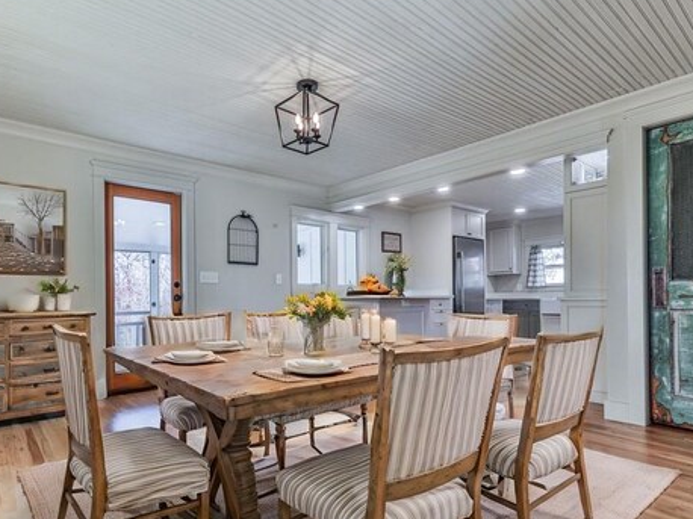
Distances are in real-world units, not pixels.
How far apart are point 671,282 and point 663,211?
539 millimetres

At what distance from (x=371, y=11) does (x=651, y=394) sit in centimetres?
341

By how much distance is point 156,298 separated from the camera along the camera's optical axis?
15.8 feet

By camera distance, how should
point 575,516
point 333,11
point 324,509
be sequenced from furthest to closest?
1. point 333,11
2. point 575,516
3. point 324,509

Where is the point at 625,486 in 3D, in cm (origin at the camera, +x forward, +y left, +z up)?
(241, -146, -120)

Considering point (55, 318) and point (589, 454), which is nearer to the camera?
point (589, 454)

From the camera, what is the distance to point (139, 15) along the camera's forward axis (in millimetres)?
2484

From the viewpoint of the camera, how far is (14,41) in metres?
2.68

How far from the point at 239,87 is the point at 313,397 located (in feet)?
8.62

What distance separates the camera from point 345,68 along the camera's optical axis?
3162 millimetres

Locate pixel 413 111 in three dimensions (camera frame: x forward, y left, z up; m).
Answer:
(3.92, -0.54, 1.21)

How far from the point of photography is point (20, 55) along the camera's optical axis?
283 centimetres

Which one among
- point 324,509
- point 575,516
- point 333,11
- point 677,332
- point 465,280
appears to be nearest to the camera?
point 324,509

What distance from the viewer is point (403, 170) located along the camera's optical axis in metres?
5.58

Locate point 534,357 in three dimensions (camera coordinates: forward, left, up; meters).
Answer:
(1.66, -0.67, -0.36)

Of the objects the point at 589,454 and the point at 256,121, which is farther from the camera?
the point at 256,121

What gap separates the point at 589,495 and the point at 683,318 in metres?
2.02

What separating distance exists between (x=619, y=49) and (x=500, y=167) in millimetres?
1644

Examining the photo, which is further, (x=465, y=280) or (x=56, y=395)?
(x=465, y=280)

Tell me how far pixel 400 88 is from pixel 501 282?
20.3 feet

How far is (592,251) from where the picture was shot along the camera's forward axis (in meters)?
4.35

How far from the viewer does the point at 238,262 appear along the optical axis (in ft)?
18.0

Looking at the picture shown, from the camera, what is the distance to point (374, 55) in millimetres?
3007
